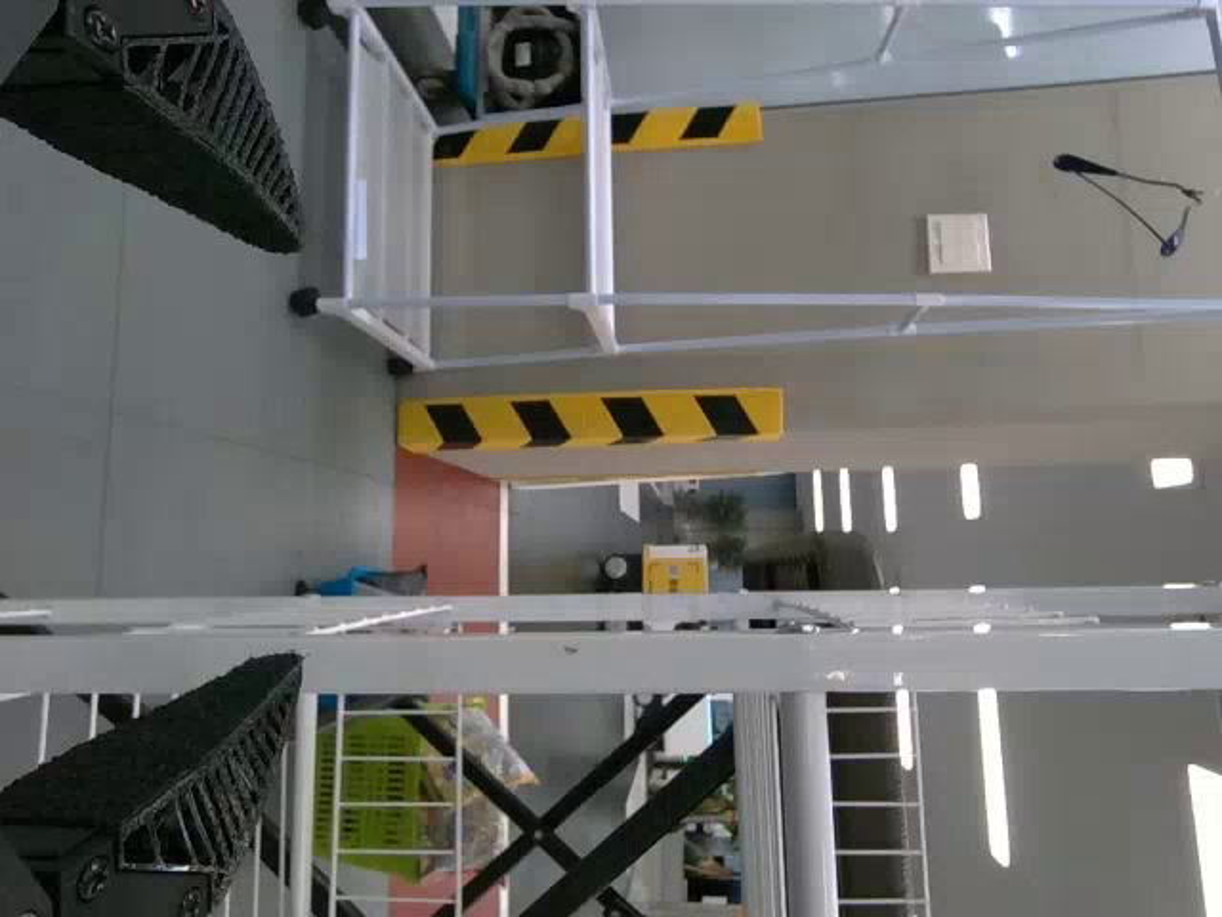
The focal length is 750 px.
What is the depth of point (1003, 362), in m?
1.437
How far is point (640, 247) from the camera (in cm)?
158.1
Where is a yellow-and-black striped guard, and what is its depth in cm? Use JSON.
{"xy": [592, 419], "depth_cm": 154.4}
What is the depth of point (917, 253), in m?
1.490
